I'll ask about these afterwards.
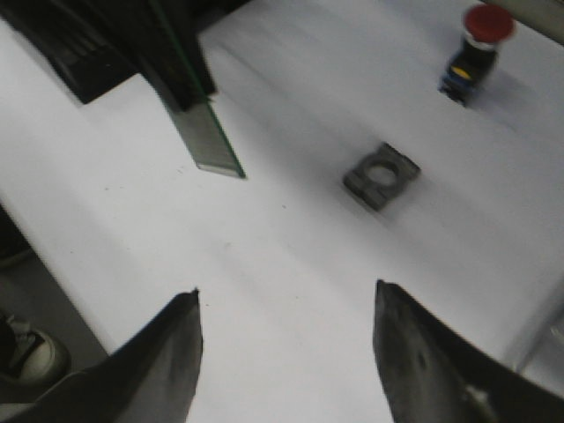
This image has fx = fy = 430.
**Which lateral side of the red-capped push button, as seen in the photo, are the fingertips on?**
Left.

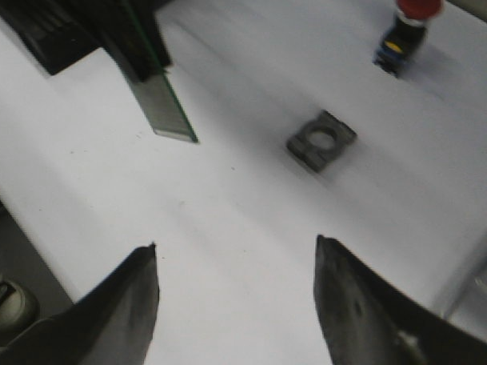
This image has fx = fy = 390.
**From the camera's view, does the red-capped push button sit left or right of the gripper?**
Right.

